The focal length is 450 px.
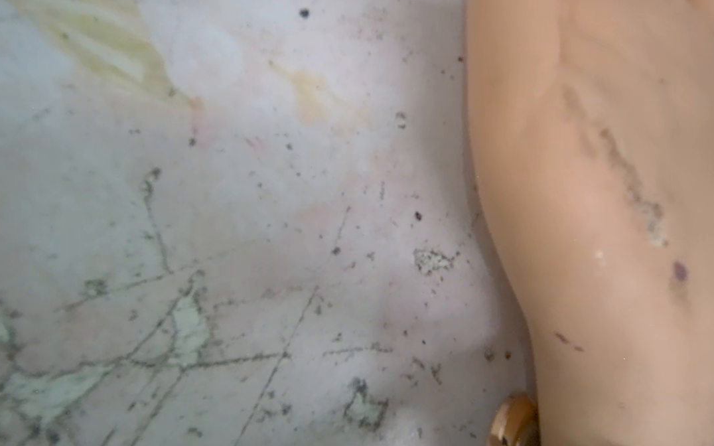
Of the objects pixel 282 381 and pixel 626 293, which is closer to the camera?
pixel 626 293

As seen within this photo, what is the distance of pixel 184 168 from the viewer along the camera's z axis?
94mm

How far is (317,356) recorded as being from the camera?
103mm

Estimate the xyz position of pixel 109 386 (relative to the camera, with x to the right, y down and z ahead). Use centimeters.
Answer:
(-4.7, 3.0, 8.9)

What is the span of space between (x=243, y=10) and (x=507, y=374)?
108 mm

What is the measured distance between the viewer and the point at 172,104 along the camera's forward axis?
0.093 metres

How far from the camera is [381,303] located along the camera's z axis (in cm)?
10.8

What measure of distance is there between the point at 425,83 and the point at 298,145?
0.116 feet

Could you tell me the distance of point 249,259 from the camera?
9.8 cm

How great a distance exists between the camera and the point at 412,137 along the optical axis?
0.111 metres

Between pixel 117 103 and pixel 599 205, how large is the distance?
0.092 metres

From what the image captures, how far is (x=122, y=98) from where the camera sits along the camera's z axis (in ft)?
0.295

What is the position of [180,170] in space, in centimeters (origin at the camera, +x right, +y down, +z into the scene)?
(-3.5, -1.0, 9.3)

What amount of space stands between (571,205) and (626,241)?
1.2 centimetres

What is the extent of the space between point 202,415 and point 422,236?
62 millimetres

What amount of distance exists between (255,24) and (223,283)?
5.2 centimetres

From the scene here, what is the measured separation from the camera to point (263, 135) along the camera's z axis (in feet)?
0.324

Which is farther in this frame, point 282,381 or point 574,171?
point 282,381

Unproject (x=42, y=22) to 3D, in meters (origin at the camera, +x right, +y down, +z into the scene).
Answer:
(-0.055, -0.033, 0.085)

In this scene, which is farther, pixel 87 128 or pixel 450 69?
pixel 450 69

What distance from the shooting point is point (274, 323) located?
3.93 inches
